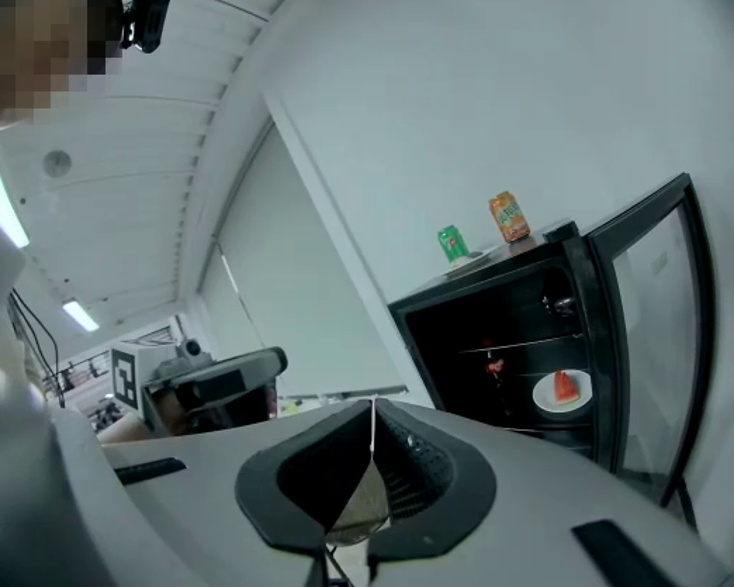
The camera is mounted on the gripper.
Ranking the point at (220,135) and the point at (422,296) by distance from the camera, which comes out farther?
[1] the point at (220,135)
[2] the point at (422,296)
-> [1]
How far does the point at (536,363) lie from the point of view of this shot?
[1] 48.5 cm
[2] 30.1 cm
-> [1]
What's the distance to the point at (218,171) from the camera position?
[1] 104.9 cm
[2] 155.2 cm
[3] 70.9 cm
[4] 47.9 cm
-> [2]
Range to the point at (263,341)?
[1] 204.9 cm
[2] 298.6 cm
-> [1]
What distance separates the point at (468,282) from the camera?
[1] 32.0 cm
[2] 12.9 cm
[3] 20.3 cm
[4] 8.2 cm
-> [1]
